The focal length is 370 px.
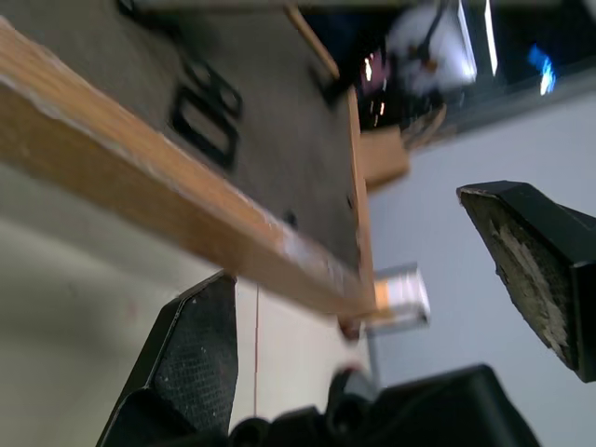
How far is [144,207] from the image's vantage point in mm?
81

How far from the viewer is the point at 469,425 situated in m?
0.042

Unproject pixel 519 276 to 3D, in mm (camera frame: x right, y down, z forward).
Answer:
(48, 11, 78)

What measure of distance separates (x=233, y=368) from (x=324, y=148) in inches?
4.46

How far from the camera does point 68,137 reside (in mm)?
67

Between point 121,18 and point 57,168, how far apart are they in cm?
4.4

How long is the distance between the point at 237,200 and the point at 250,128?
0.124ft

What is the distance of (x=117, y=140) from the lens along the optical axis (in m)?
0.071

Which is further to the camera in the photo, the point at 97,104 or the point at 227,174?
the point at 227,174

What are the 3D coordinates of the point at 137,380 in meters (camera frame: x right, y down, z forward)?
(-0.030, 0.030, 0.069)

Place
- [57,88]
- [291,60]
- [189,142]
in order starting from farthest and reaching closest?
1. [291,60]
2. [189,142]
3. [57,88]

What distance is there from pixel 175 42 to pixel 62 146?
0.051 metres

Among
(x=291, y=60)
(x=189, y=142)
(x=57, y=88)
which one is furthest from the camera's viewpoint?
(x=291, y=60)

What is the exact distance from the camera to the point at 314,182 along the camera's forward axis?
0.479ft

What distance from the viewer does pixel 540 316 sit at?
0.075 meters

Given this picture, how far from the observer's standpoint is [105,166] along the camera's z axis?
72 mm

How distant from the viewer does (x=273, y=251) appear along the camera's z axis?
3.99 inches

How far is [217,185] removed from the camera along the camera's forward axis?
8.8cm

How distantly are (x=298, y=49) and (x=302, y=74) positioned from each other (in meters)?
0.024

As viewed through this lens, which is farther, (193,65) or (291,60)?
(291,60)

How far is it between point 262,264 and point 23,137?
0.062m

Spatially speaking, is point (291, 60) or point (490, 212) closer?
point (490, 212)

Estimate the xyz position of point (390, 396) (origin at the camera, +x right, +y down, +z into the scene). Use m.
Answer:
(0.013, 0.023, 0.049)
